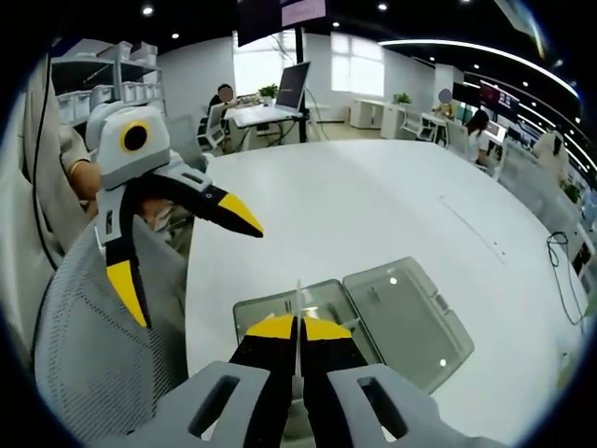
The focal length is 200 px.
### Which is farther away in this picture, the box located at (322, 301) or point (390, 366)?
box located at (322, 301)

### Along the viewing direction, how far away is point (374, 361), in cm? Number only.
14.3

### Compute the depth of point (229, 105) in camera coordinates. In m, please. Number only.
2.578

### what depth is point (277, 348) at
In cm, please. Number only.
6.9

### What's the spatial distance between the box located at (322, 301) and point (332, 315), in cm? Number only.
2.2

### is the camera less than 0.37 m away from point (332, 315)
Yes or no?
Yes

